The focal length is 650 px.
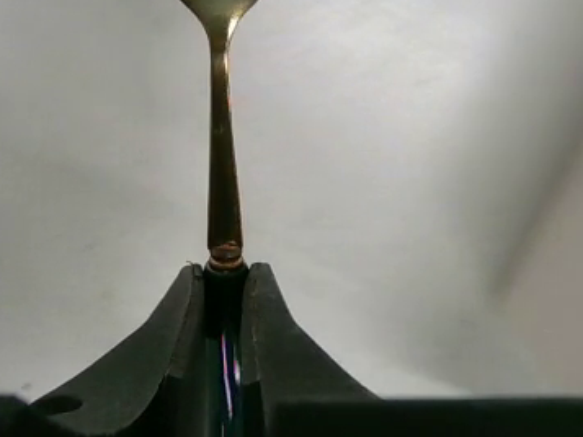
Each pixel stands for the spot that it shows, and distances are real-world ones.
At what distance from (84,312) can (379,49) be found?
144 millimetres

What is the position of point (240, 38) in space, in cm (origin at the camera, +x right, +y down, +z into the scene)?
(-1.8, -6.2, 22.0)

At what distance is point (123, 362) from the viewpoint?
0.088 metres

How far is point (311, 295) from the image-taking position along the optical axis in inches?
9.83

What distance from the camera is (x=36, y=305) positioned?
23.4cm

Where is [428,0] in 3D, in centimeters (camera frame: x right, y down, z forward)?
(4.8, -7.6, 22.6)

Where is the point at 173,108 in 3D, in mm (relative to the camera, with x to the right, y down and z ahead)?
(-41, -39, 222)

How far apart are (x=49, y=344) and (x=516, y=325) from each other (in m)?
0.175

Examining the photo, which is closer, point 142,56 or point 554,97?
point 142,56

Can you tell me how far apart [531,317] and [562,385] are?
0.036 m

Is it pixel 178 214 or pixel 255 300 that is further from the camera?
pixel 178 214

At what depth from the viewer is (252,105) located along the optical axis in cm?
22.6

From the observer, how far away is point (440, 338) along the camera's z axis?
0.865ft

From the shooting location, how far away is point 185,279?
131mm

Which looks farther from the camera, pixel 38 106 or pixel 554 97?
pixel 554 97

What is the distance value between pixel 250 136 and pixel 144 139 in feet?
0.123

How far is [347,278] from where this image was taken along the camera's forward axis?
0.250 meters

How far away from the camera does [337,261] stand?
248 millimetres

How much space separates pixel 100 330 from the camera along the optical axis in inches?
9.46

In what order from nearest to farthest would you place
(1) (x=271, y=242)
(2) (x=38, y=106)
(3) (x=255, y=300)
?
(3) (x=255, y=300)
(2) (x=38, y=106)
(1) (x=271, y=242)

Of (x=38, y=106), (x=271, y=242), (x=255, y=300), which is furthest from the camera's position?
(x=271, y=242)

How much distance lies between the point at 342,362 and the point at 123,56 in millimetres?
143

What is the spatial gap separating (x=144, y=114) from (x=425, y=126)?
0.333 feet
